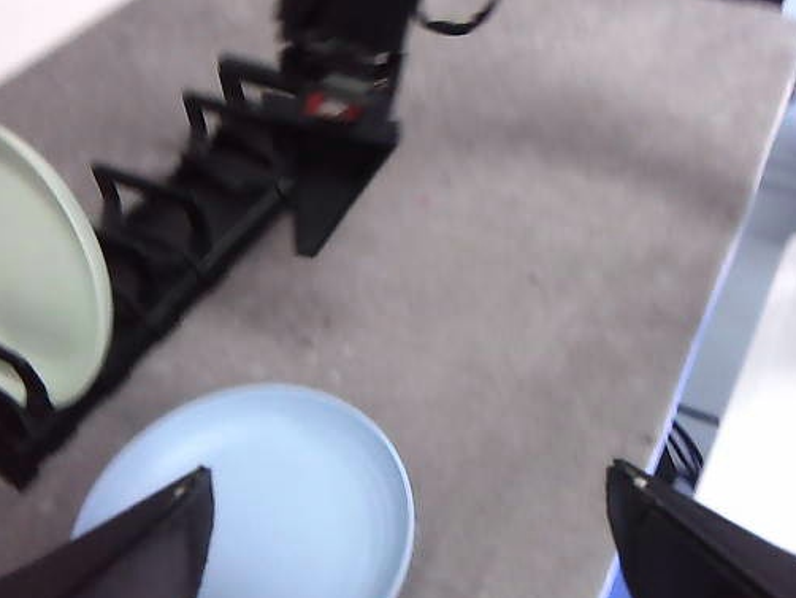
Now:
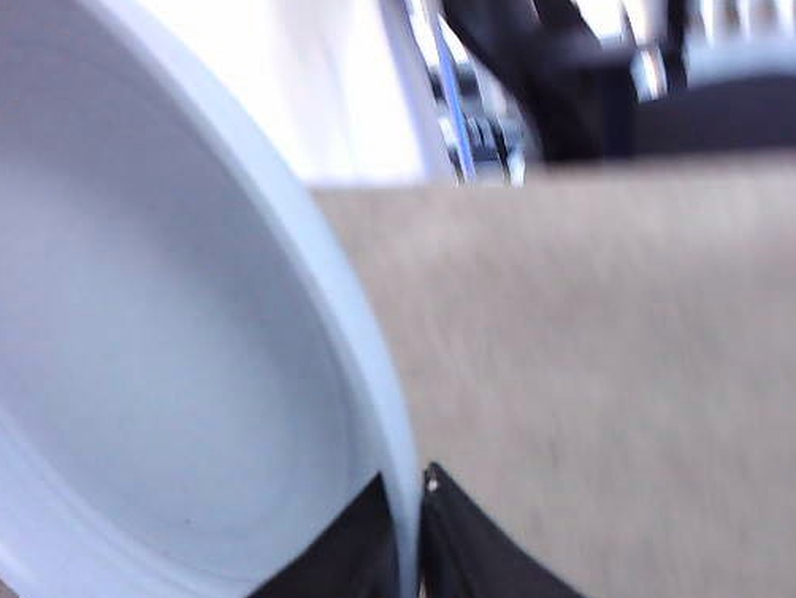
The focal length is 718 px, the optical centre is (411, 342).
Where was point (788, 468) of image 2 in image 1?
[615, 171]
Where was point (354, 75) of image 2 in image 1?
out of view
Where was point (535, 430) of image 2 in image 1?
[458, 128]
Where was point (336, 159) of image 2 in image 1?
out of view
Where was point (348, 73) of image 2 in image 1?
out of view
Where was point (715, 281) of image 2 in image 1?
[618, 52]
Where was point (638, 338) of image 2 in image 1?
[549, 81]
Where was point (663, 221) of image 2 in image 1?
[597, 1]
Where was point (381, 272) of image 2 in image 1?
out of view
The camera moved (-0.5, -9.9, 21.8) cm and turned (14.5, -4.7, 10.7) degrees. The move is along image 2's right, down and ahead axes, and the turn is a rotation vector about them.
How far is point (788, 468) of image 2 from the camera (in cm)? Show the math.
Match in image 1: (615, 171)
Lens distortion: small
With the camera's turn undone = (615, 171) rotated by (-14.5, 4.7, -10.7) degrees = (654, 313)
Parallax in y = 313 - 468 = -155 px
Pixels from centre = 313 - 342 = -29 px
Depth = (focal length × move down - pixels from centre × move ahead) / parallax = (718 × (-9.9) - (-29) × 21.8) / (-155) = (-7108.2 - (-632.2)) / (-155) = -6476 / (-155) = 41.8 cm
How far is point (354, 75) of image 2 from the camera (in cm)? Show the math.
Match in image 1: out of view, so can't triangulate
Depth ≈ 128.3 cm
